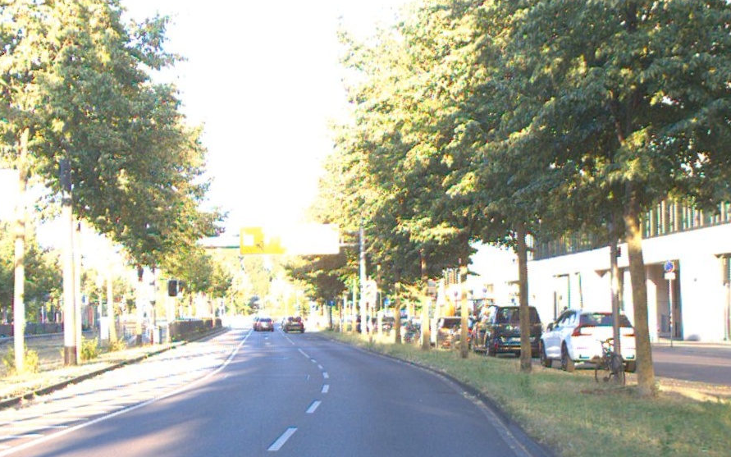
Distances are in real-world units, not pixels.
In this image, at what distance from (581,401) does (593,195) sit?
20.7ft

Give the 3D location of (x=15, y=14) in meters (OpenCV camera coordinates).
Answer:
(-8.60, -5.02, 32.68)

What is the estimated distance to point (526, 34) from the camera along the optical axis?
66.6 ft

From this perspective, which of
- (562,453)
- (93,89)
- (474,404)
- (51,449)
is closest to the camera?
(562,453)

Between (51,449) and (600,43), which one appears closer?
(51,449)

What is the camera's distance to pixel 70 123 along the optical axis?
3030 centimetres

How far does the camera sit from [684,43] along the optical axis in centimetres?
1938

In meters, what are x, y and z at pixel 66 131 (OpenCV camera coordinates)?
(-7.48, -2.30, 33.10)

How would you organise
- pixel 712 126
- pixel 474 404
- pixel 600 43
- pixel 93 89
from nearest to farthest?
1. pixel 712 126
2. pixel 600 43
3. pixel 474 404
4. pixel 93 89

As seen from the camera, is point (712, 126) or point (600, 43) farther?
point (600, 43)

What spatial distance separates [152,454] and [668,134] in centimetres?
1006

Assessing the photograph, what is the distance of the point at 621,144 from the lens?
20847 mm

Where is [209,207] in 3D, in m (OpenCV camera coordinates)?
(-7.24, -0.89, 61.41)

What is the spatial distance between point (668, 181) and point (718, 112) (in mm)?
1591

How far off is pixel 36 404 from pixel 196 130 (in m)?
28.7

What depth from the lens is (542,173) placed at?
84.1ft

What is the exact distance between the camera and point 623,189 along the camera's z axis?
24.1 m

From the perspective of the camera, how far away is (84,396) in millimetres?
23142

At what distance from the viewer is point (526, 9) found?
1956 cm

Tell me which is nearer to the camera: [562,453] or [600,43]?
[562,453]

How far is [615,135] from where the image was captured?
80.5 feet

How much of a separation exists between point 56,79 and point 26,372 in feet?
20.4

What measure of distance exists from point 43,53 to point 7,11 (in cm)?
154
